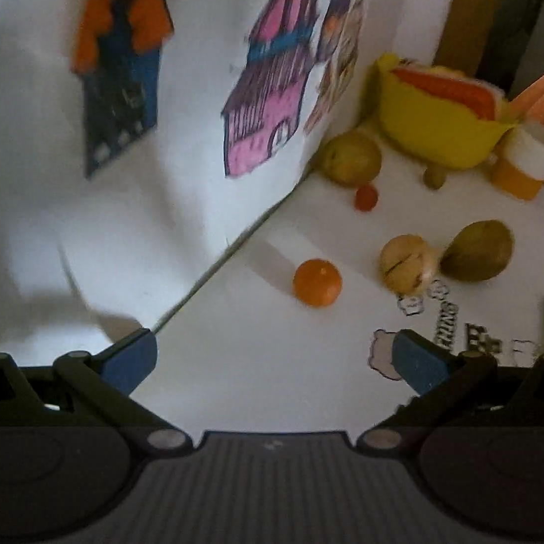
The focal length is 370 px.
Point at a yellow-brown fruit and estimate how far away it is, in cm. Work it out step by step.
Pixel: (351, 159)
Opposite edges: (330, 139), (371, 181)
Apparent size = √((371 − 330)² + (181 − 139)²) = 59 px
Actual size ≈ 5.8 cm
Depth = focal length × actual size ÷ apparent size = 370 × 5.8 ÷ 59 = 36.4 cm
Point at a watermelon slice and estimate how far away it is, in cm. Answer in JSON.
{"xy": [444, 89], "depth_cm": 40.2}
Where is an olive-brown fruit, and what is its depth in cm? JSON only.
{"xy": [477, 251], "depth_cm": 27.3}
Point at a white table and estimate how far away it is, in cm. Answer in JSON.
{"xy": [271, 345], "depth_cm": 21.9}
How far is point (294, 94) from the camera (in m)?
0.21
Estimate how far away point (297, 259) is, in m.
0.28
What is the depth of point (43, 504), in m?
0.04
